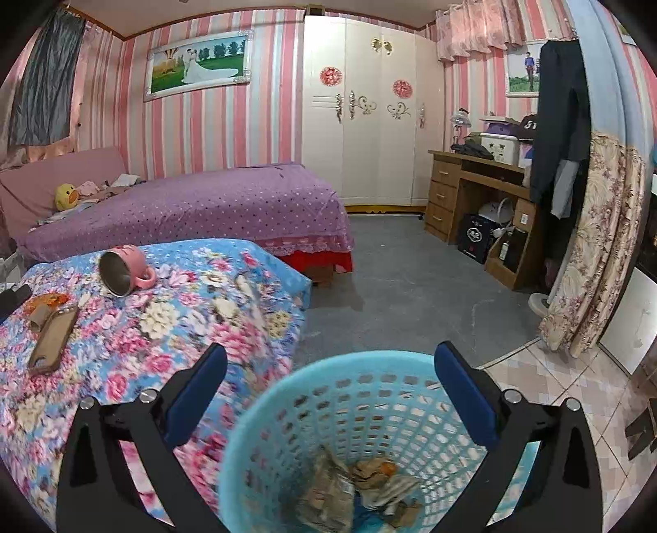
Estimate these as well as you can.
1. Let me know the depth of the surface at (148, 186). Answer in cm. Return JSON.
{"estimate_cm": 153.9}
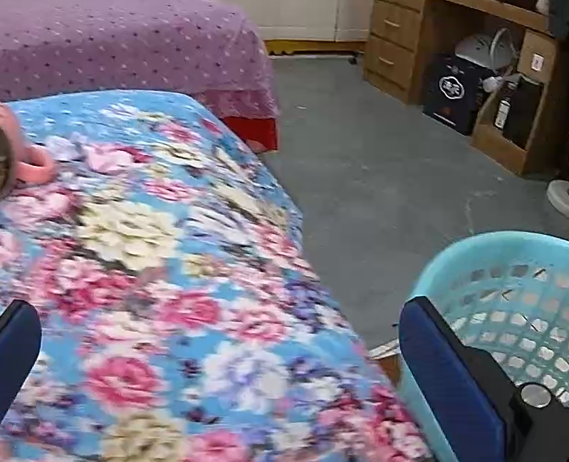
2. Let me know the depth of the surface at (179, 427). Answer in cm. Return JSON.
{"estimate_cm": 17.3}
